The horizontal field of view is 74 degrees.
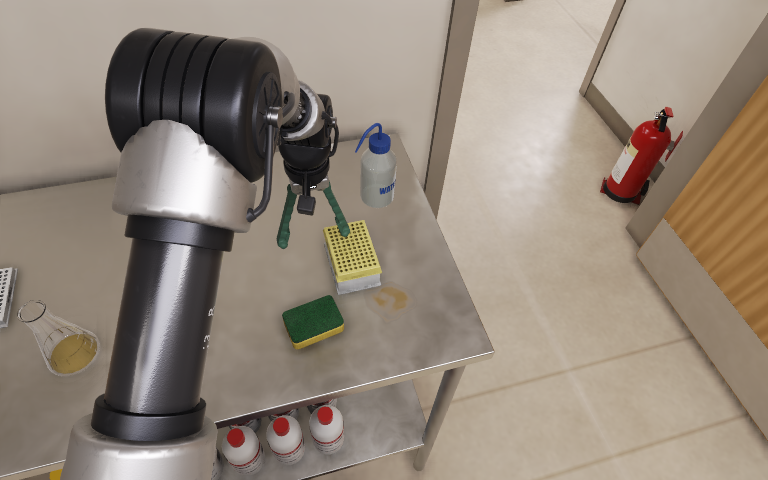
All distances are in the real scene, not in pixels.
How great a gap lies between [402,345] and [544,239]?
146.4 centimetres

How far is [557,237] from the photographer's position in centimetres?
220.7

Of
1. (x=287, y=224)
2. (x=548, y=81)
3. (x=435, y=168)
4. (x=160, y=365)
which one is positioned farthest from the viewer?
(x=548, y=81)

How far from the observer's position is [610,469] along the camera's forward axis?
5.353 ft

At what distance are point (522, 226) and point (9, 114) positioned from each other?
1.838 meters

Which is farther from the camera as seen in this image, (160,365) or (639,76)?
(639,76)

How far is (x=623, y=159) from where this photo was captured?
87.20 inches

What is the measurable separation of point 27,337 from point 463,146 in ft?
6.696

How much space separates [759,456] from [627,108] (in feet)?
5.259

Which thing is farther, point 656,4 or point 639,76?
point 639,76

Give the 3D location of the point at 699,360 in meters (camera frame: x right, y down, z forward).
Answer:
(1.161, 0.443, 1.879)

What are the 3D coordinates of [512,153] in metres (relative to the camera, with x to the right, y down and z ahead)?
(0.635, -0.427, 2.522)

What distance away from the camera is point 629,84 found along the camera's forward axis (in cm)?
248.0

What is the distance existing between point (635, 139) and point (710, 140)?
1.287ft

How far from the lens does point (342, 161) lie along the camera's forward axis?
1179mm

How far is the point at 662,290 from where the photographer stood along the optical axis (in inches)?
80.09

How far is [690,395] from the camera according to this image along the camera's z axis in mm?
1795

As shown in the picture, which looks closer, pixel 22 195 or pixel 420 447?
pixel 22 195

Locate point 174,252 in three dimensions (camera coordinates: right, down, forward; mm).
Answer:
(-142, 8, 346)

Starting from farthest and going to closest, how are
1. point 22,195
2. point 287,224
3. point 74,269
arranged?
point 22,195, point 74,269, point 287,224

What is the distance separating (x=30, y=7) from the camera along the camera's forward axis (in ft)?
2.722

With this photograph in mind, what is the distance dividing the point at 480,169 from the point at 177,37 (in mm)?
2187

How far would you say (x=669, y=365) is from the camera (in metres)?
1.862
